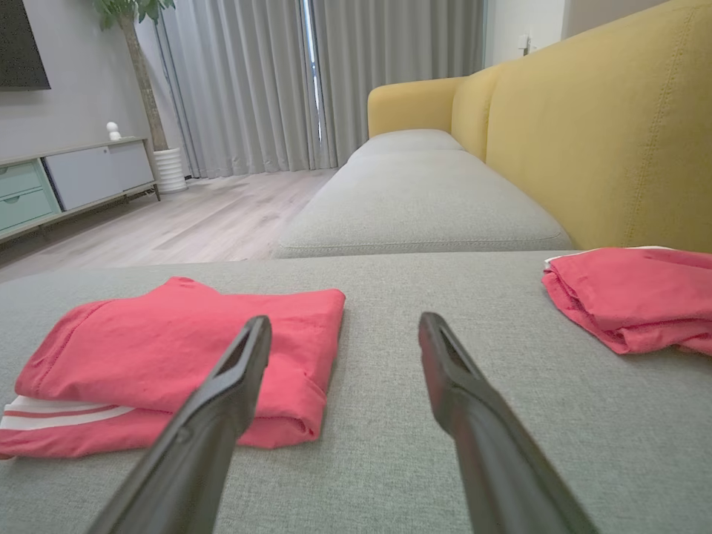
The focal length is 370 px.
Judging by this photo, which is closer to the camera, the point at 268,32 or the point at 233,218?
the point at 233,218

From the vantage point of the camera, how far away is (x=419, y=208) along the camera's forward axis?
721 mm

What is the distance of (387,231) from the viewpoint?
0.67 metres

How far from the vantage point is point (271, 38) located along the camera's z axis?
11.213 feet

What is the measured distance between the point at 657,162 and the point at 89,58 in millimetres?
3566

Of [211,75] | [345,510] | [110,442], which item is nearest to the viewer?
[345,510]

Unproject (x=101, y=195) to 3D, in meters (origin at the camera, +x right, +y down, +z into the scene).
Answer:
(-1.696, -0.481, 2.381)

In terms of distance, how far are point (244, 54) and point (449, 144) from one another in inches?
104.90

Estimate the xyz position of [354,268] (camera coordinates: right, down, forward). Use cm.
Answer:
(-0.2, 0.3, 43.5)

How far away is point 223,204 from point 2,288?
223.7 centimetres

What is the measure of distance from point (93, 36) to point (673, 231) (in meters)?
3.73

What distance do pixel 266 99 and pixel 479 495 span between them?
13.217 ft

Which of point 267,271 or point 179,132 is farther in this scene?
point 179,132

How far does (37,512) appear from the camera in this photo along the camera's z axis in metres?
0.18

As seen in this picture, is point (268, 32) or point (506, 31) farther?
point (268, 32)

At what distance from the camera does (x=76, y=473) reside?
199 mm

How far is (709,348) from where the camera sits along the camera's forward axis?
0.24 meters

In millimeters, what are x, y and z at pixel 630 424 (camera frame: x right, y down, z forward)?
(161, 92, 209)

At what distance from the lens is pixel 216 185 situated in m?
3.41

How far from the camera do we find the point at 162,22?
346.2cm

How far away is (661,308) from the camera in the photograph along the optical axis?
25.9 centimetres

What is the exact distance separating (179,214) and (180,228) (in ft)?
1.27

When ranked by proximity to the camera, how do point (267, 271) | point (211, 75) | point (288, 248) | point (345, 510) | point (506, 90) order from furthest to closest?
1. point (211, 75)
2. point (506, 90)
3. point (288, 248)
4. point (267, 271)
5. point (345, 510)
